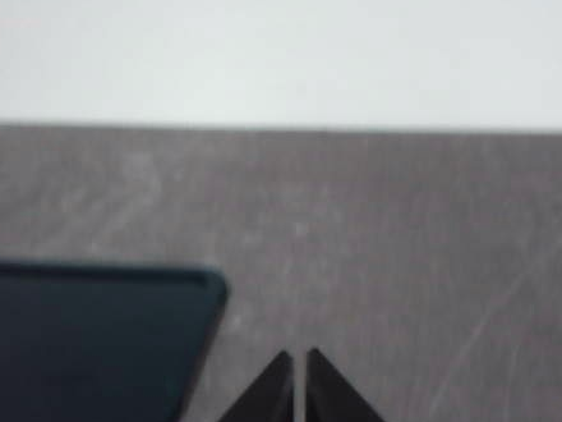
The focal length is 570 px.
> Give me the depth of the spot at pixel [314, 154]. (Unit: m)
The camera is 0.64 meters from the spot at pixel [314, 154].
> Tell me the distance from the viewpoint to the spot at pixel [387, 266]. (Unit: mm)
It's about 423 millimeters away.
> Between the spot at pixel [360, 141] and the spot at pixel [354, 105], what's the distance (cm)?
~5 centimeters
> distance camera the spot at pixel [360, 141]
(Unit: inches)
Roughly 27 inches from the viewpoint.
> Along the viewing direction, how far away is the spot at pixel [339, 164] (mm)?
About 607 millimeters.
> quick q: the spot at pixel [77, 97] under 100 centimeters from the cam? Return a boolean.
True
